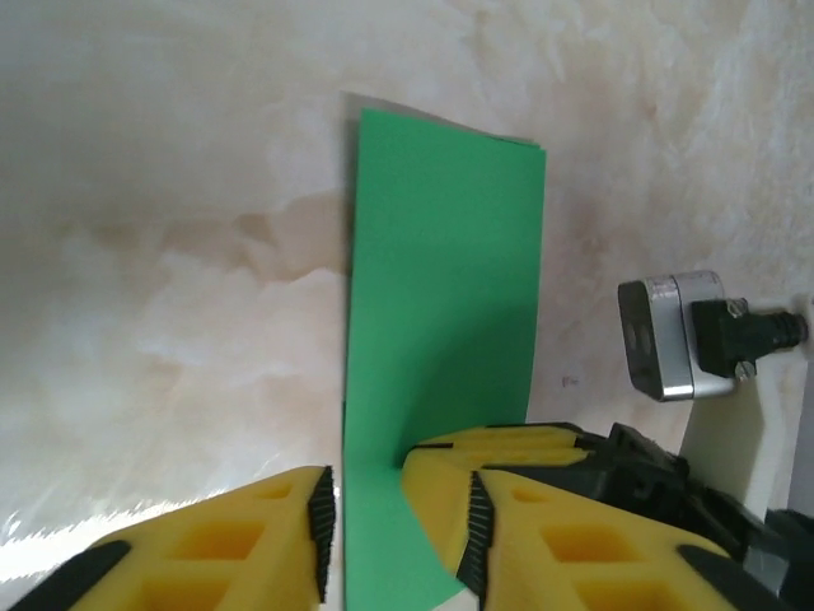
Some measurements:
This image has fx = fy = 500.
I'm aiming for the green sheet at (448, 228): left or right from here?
right

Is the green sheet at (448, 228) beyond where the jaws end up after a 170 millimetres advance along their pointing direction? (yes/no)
no

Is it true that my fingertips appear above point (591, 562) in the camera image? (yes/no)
yes

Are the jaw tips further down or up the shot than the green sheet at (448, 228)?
down

